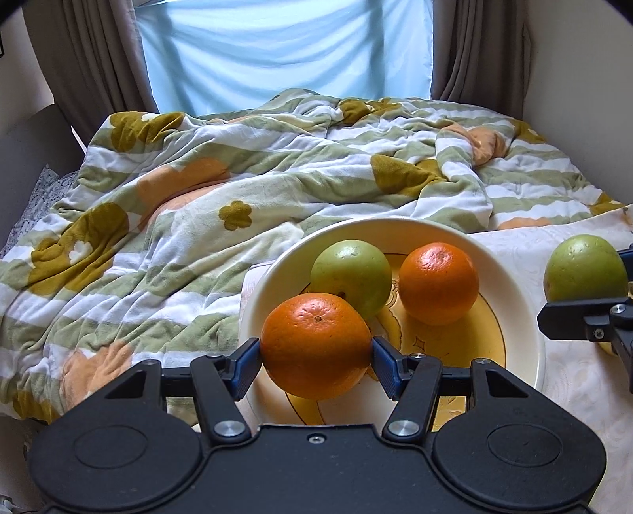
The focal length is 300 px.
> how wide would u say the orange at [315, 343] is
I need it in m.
The orange at [315, 343]: about 0.050 metres.
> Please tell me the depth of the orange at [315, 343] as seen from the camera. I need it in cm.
The orange at [315, 343] sits about 12.0 centimetres away.
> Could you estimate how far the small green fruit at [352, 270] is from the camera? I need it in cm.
Roughly 17.2 centimetres.
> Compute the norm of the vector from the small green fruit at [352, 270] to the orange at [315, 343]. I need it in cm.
Somewhere around 6.4 centimetres.
